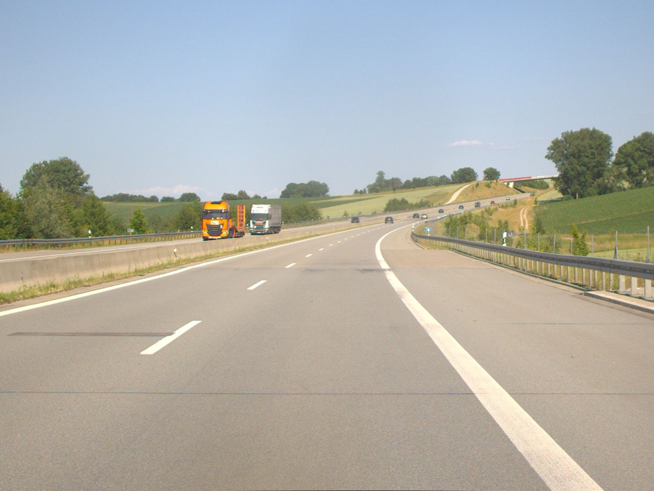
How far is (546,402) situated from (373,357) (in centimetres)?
434

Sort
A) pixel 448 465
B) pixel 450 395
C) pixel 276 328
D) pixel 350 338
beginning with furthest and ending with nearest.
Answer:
pixel 276 328 → pixel 350 338 → pixel 450 395 → pixel 448 465

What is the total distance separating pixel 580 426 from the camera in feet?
35.3

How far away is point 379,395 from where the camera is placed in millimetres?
12640

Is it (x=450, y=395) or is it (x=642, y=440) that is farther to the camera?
(x=450, y=395)

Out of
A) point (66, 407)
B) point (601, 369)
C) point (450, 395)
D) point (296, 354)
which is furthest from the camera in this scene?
point (296, 354)

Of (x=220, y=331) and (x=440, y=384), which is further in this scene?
(x=220, y=331)

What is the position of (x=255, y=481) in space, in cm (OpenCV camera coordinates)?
(-43, 140, 840)

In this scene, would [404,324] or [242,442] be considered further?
[404,324]

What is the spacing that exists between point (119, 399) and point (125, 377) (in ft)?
6.15

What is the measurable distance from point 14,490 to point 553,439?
3973 millimetres

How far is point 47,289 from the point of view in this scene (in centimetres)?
3077

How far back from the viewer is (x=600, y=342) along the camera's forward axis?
18454 mm

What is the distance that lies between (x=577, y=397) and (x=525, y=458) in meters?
3.44

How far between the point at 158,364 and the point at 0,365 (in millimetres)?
1714

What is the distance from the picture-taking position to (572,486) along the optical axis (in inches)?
326

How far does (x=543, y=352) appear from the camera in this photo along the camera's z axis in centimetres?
1705

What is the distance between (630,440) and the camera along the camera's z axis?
10095mm

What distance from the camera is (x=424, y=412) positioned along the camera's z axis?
457 inches

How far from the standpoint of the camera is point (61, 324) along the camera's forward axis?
2174 centimetres

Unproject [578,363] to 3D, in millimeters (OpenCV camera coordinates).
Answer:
(2832, 1317, 15736)

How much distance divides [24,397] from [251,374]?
2.72m

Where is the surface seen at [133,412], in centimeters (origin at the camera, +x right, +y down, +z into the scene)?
(-160, 137, 1156)
